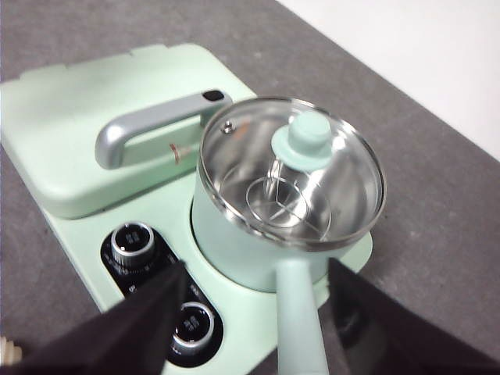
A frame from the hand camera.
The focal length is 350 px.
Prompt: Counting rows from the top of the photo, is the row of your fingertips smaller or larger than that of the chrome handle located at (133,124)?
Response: larger

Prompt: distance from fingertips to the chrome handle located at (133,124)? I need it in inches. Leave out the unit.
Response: 8.5

